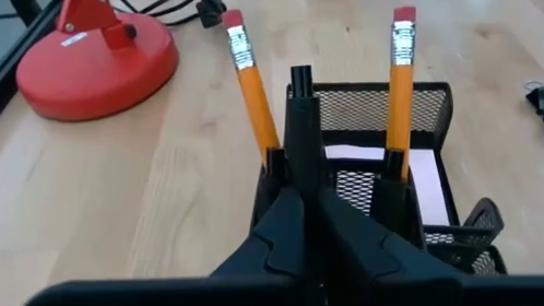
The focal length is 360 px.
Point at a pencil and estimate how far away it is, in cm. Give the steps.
Position in the image: (240, 46)
Edges: (229, 10), (270, 148)
Size in pixels = √((270 - 229)² + (148 - 10)²) = 144 px
Actual size ≈ 4.8 cm
Distance = focal length · actual size / size in pixels = 360 · 4.8 / 144 = 12.0 cm
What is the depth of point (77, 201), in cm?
24.6
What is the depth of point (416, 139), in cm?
24.1
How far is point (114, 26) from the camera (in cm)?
31.1
